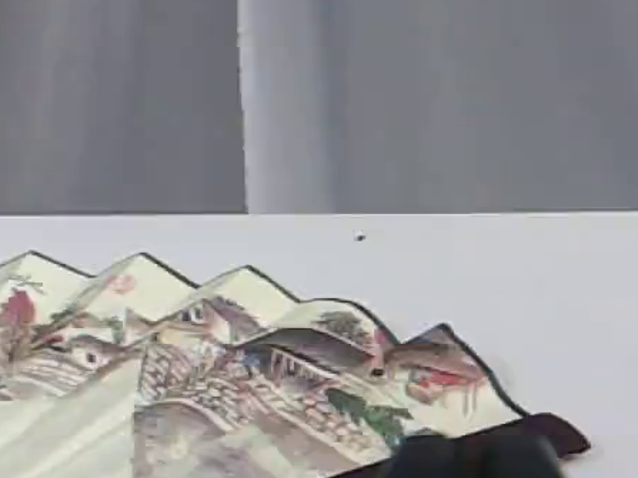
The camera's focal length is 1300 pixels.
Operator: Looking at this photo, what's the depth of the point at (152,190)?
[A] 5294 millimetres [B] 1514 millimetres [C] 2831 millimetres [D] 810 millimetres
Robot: B
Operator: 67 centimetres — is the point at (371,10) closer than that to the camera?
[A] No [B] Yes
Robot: A
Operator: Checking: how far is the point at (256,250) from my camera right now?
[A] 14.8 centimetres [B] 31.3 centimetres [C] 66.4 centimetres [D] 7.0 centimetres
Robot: C
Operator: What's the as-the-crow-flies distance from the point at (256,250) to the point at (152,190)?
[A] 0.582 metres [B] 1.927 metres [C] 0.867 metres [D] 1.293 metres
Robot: C
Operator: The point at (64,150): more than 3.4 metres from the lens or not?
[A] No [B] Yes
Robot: A
